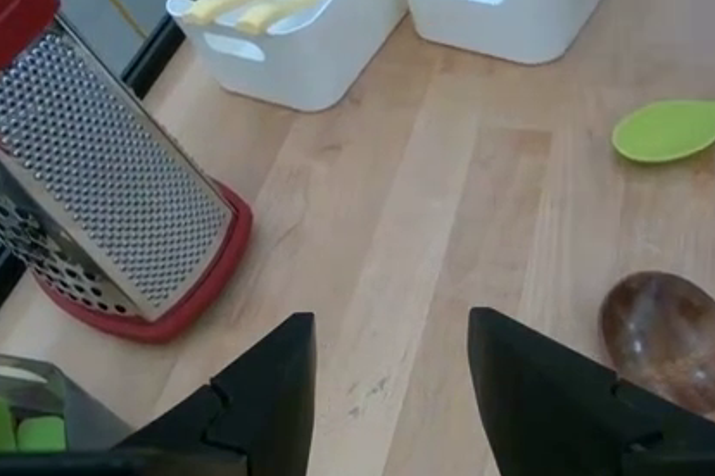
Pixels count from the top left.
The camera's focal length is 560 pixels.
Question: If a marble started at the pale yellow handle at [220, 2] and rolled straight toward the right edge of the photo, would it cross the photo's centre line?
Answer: yes

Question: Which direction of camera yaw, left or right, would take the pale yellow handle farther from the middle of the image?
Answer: right

